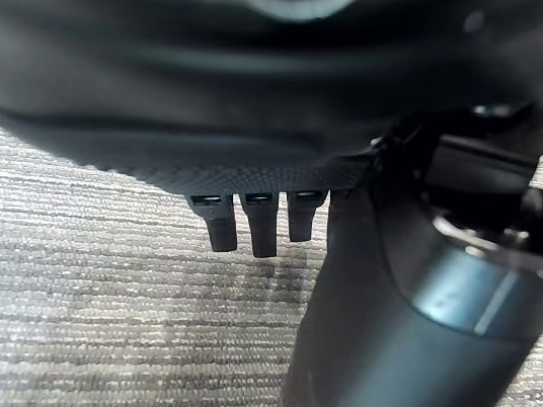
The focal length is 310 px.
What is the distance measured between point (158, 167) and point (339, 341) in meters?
0.06

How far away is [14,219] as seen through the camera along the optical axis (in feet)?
0.59

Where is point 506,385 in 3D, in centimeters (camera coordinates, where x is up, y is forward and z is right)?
(-3.5, 5.6, 4.6)

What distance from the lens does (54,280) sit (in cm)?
16.5

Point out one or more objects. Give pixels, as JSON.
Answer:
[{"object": "carpet", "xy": [75, 299]}]

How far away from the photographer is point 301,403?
0.265 ft

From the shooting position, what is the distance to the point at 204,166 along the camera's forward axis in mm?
73

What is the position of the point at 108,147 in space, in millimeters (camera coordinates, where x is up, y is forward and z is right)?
(11, 62, -31)

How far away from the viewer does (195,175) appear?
0.08m

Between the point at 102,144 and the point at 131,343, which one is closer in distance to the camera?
the point at 102,144

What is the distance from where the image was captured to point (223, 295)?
6.86 inches

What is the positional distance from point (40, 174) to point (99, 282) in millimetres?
81

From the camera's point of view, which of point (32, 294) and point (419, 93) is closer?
point (419, 93)

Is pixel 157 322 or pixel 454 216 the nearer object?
pixel 454 216

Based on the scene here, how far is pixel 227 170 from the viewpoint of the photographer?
0.255 ft

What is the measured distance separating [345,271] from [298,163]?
0.03 m

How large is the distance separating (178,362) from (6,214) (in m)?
0.13

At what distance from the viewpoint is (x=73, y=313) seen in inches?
6.23
